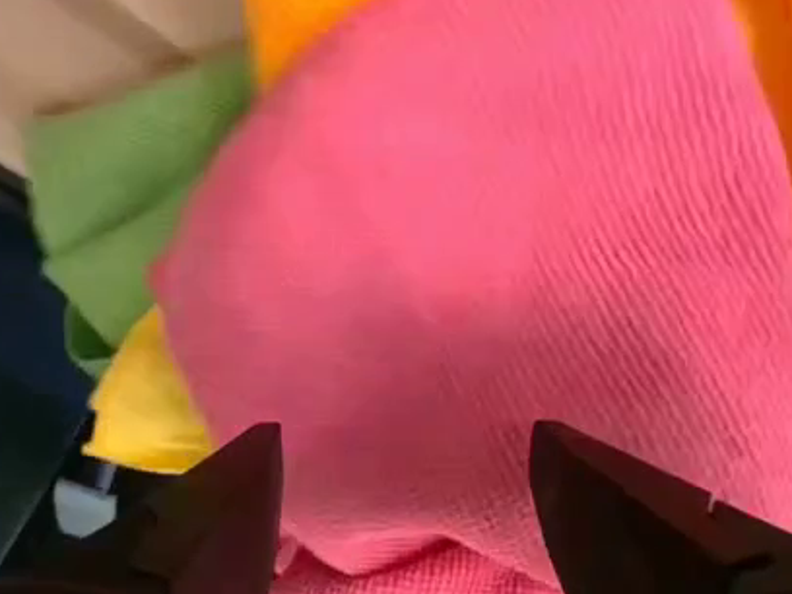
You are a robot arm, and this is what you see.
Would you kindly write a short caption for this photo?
A gripper reaches toward a pile of brightly coloured cloths.
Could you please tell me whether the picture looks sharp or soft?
Rather soft and slightly blurry
Robot, is the pink microfiber towel at x=501, y=282 under 3 inches from your finger tips? Return JSON.
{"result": true}
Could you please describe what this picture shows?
A close-up view shows a ribbed pink cloth in front of two dark gripper fingers, with green, yellow and orange fabric around it.
